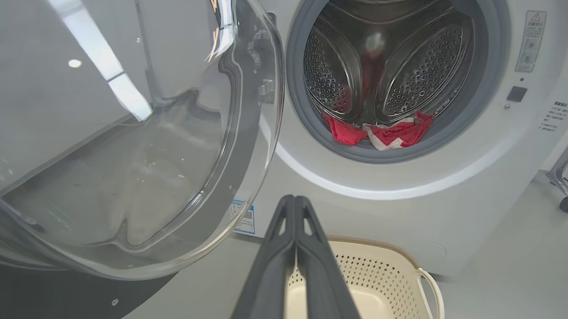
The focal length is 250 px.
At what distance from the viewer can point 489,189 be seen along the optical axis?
0.457 metres

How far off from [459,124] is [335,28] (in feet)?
1.438

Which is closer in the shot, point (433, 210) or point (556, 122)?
point (556, 122)

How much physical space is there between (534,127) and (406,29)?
0.408 meters

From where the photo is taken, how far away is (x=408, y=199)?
20.51 inches

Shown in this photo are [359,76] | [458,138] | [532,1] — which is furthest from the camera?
[359,76]

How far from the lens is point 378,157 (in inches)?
19.53

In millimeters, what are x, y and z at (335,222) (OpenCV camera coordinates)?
(125, 153, 599)

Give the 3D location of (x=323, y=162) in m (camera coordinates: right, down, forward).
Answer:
(0.083, 0.007, 0.519)

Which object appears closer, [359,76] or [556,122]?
[556,122]

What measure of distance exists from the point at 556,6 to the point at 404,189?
1.160 ft

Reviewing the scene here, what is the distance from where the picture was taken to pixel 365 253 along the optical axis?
534 mm

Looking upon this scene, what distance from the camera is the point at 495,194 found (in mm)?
456

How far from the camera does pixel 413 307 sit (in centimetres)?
46.6

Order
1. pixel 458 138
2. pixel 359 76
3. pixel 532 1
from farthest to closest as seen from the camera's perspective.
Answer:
1. pixel 359 76
2. pixel 458 138
3. pixel 532 1

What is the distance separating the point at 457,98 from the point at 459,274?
1.776 feet

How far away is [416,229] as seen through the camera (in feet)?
1.858

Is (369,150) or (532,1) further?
(369,150)

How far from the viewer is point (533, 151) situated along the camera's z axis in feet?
1.309

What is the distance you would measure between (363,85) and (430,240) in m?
0.469

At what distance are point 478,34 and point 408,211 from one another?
1.150 feet

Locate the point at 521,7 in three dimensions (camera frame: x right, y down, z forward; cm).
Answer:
(32.3, -20.9, 32.7)

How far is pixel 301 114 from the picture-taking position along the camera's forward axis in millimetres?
481
